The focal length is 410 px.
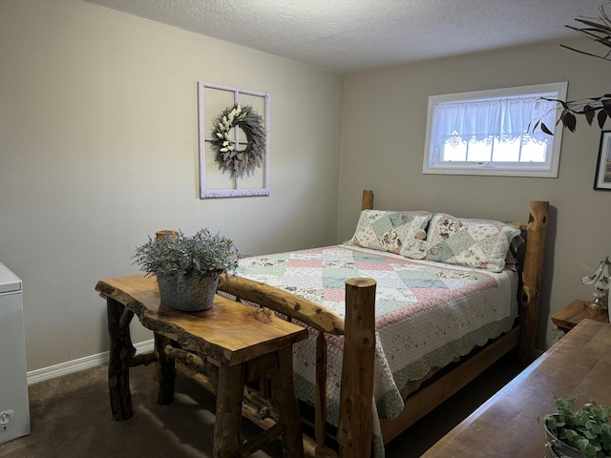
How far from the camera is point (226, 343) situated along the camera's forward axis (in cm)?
141

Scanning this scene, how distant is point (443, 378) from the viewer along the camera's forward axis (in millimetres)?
2256

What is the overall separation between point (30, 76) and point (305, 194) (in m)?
2.37

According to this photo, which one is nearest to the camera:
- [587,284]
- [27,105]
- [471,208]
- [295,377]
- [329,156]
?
[295,377]

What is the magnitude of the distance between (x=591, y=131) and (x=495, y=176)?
684mm

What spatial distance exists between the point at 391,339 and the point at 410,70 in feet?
8.83

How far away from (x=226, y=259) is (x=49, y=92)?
1704 millimetres

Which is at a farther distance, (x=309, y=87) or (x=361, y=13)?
(x=309, y=87)

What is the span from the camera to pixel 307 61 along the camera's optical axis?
3.74 m

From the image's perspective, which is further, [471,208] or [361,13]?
[471,208]

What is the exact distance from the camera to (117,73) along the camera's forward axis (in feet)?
8.88

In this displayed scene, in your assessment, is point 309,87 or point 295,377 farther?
point 309,87

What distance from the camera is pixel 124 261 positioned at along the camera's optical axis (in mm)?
2881

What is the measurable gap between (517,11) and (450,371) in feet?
6.95

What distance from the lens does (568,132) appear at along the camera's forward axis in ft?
9.59

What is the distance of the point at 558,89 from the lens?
9.60 feet

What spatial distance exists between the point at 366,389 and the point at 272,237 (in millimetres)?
2369

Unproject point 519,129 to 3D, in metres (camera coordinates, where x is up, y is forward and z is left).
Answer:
(0.77, 3.18, -1.65)

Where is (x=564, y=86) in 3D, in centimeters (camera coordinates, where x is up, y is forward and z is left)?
(100, 290, -182)

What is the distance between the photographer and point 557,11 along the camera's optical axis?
2.38 metres

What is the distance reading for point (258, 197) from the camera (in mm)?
3633

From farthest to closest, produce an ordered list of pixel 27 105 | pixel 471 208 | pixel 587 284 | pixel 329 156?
1. pixel 329 156
2. pixel 471 208
3. pixel 587 284
4. pixel 27 105

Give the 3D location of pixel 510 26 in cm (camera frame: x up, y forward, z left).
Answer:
(130, 265, -131)
